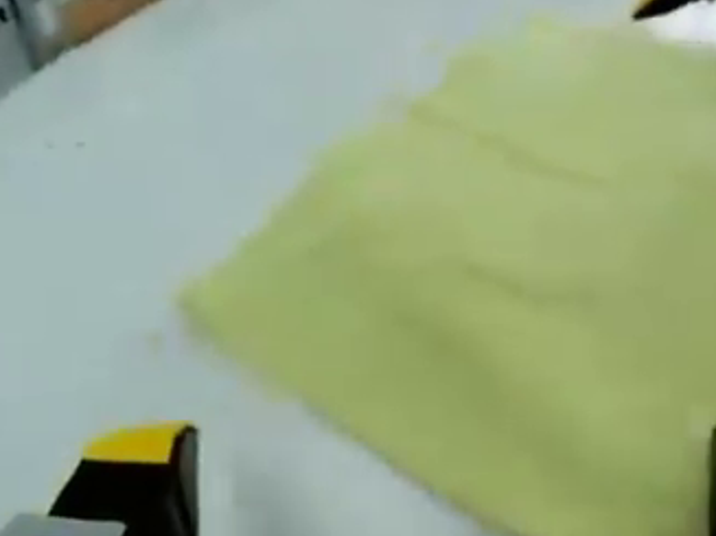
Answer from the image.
Q: Tell me how much more distant the point at (209, 114) is than the point at (601, 145). Use m. Digits only.
A: 0.12
Q: Measure the straight-line distance from the point at (601, 145) to the point at (697, 226). Use m. Digits only.
A: 0.07
Q: What distance is the point at (241, 232) from the camera at (m)? Digits only.
A: 0.23
Q: From the camera's point of view, is the point at (563, 265) or the point at (655, 125) farther away?
A: point at (655, 125)
Q: What depth does the camera see the point at (697, 226) at (m)? Digits only.
A: 0.17
Q: I want to know how far the point at (410, 3) is from the camera. Use m. Digits only.
A: 0.44
